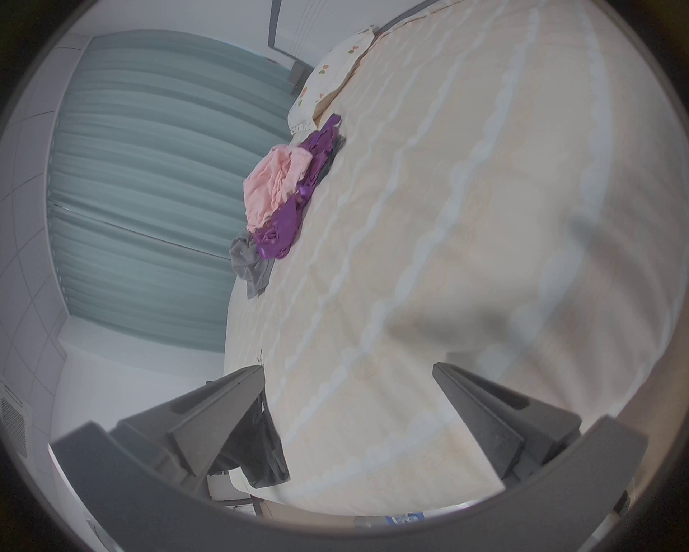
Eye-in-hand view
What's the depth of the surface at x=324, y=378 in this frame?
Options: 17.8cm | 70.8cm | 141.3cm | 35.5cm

17.8cm

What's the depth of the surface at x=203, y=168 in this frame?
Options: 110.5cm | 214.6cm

110.5cm

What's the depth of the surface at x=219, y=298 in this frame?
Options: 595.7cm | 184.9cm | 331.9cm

184.9cm

